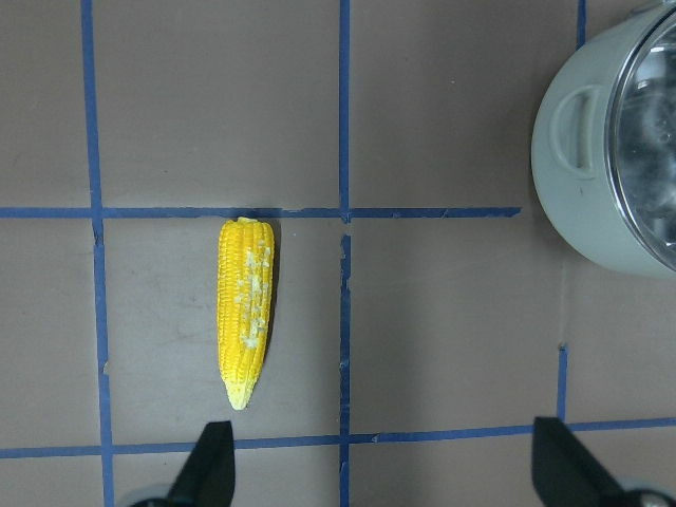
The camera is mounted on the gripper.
width of the corn in scene = 4.8 cm.
the corn span = 18.9 cm.
3D distance between the lid @ (641, 142) and the corn @ (247, 240) = 39.3 cm.
